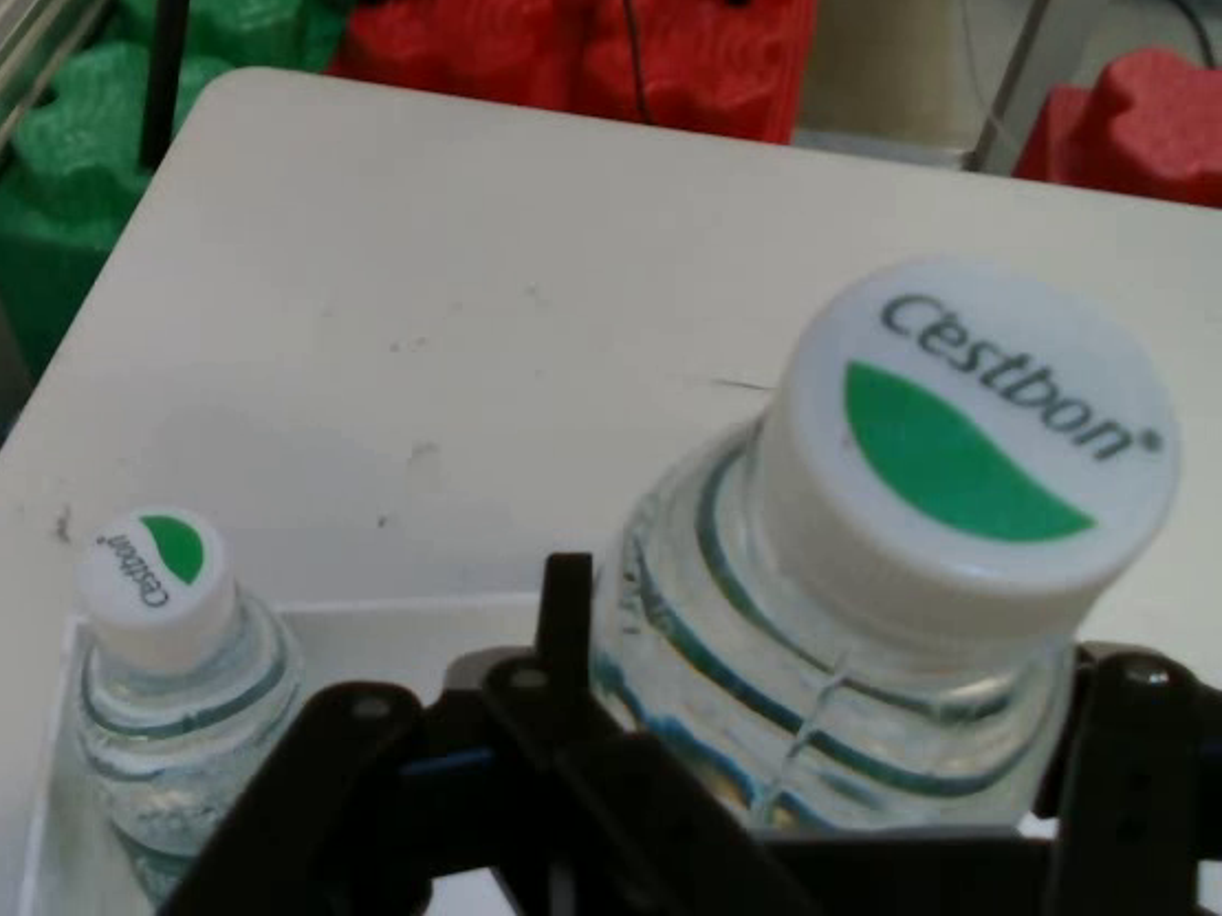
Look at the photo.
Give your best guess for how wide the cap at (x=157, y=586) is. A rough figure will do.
3 centimeters
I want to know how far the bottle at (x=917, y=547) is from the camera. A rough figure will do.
11 centimeters
